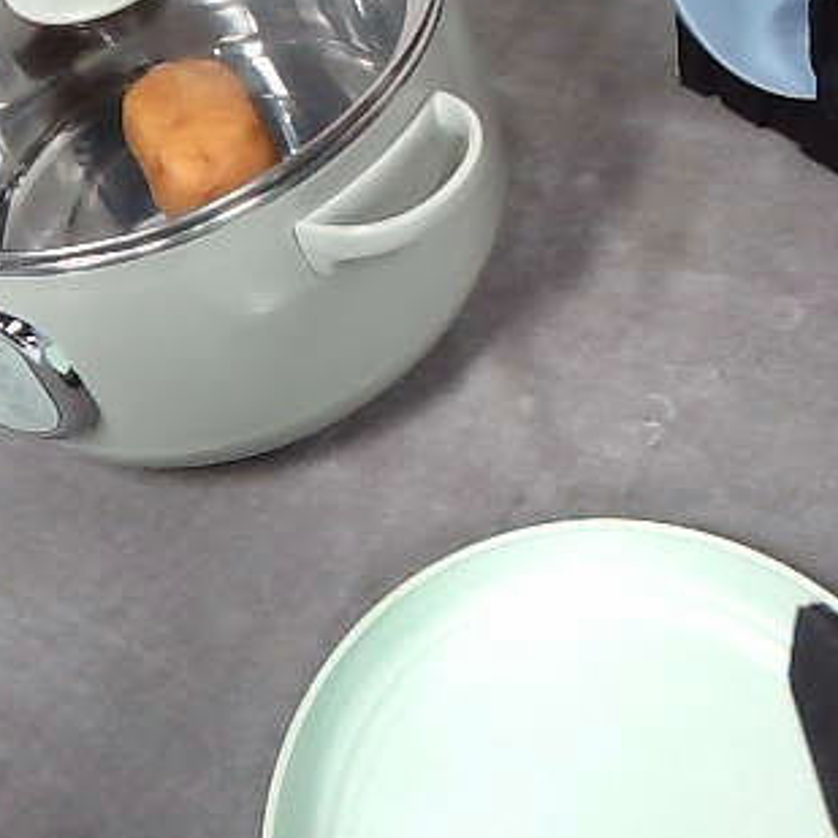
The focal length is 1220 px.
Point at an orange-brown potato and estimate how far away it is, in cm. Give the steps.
Location: (193, 126)
Opposite edges: (136, 157), (250, 100)
Size in the image = √((250 - 136)² + (157 - 100)²) = 127 px
Actual size ≈ 5.0 cm
Distance from the camera = focal length · actual size / size in the image = 1220 · 5.0 / 127 = 48.0 cm
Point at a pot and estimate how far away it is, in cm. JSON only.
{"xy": [115, 329], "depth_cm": 40.2}
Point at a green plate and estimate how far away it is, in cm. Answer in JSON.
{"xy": [543, 793], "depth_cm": 37.4}
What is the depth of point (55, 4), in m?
0.419
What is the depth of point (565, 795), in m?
0.372
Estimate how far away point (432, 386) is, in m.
0.487
